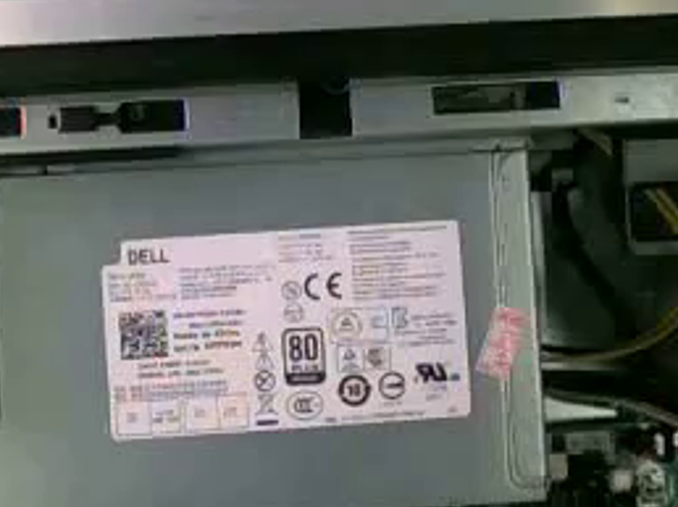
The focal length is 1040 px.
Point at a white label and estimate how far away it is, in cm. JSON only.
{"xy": [316, 327], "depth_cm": 22.4}
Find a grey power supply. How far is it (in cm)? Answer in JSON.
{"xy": [245, 334], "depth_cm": 22.4}
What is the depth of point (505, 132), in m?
0.22
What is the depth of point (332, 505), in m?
0.22
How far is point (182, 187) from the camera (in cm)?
22.4
